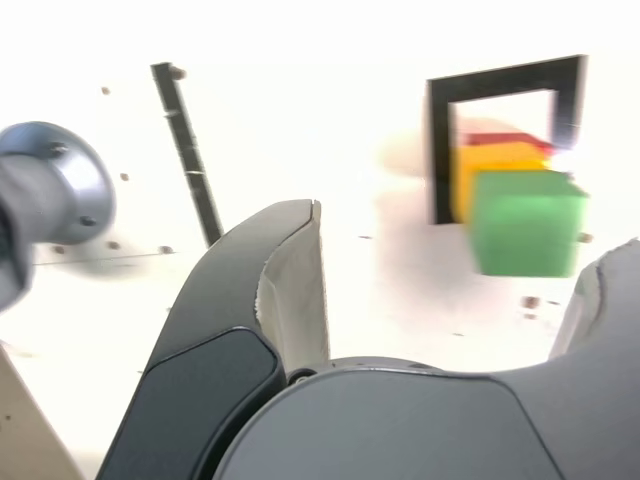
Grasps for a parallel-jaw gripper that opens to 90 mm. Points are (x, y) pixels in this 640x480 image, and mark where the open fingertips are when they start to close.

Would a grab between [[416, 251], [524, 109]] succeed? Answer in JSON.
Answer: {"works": false, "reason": "slips"}

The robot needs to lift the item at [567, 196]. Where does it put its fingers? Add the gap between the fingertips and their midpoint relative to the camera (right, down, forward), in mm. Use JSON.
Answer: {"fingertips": [[458, 276], [574, 141]], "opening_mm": 86, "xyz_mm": [100, -13, 199]}

